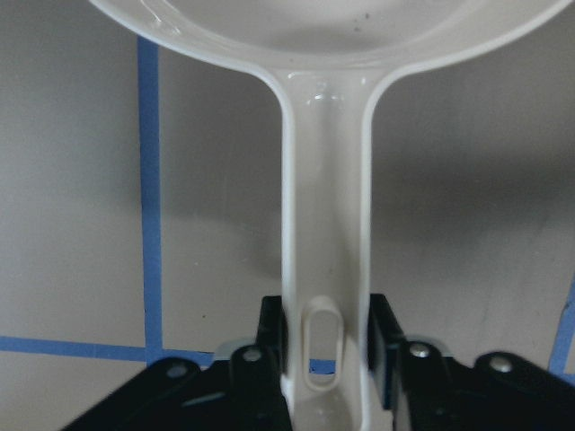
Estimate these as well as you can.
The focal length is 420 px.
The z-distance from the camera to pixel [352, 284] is 15 cm.
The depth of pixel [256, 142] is 21 cm.
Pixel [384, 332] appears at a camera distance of 13 cm.
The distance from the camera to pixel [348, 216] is 16 cm.
